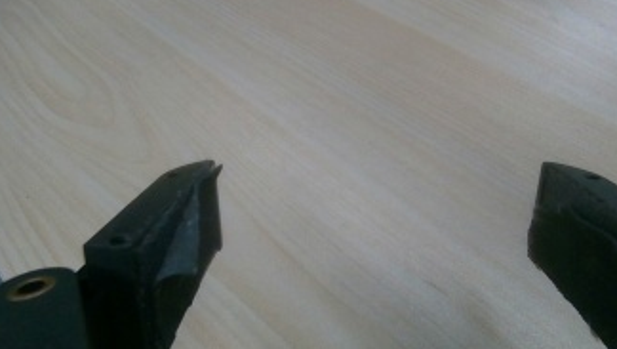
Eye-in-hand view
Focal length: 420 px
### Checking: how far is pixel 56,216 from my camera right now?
0.167m

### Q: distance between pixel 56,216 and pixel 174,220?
0.117m

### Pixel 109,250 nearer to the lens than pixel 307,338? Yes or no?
Yes

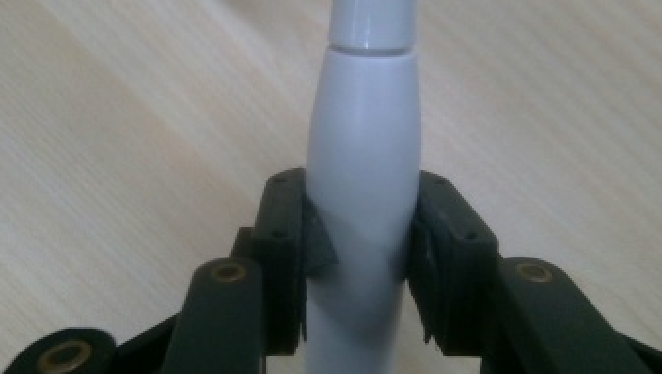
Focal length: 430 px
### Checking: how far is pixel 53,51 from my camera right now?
0.163m

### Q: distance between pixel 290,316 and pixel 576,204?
0.145m

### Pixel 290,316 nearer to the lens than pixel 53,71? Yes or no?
Yes

